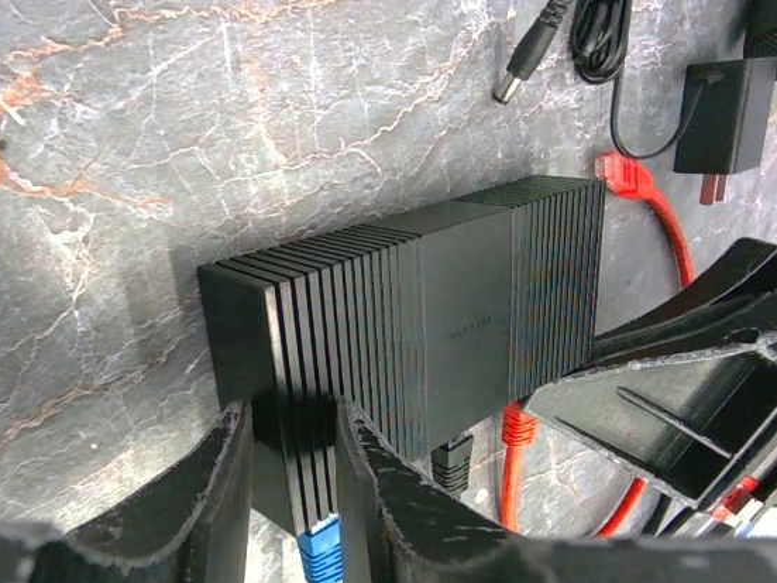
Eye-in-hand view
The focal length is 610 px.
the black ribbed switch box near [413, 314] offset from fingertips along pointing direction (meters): 0.03
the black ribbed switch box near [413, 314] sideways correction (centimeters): right: 3
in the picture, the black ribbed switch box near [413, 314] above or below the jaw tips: above
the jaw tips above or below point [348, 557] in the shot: above
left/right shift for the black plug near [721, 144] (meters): right: 0.19
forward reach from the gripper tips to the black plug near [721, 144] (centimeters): 16
